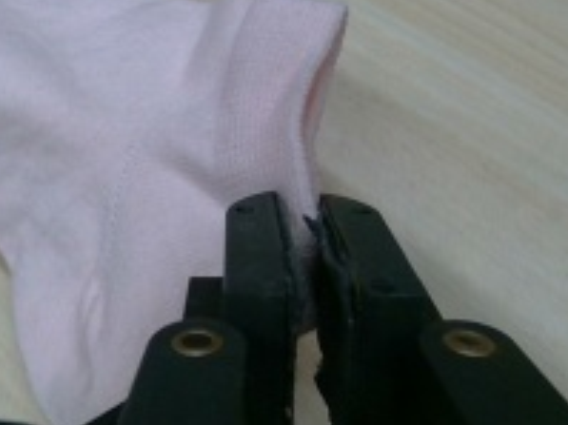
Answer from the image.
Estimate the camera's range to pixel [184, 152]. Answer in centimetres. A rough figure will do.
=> Around 11 cm.
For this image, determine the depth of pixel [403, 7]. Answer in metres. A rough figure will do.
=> I'd say 0.16 m.
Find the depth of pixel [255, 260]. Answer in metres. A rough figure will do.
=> 0.08 m or so.
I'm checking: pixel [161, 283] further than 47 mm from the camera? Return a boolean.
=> true
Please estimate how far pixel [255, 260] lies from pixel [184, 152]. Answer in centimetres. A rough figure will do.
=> 4 cm or so.
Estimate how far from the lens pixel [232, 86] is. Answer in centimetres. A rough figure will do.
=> 10 cm or so.
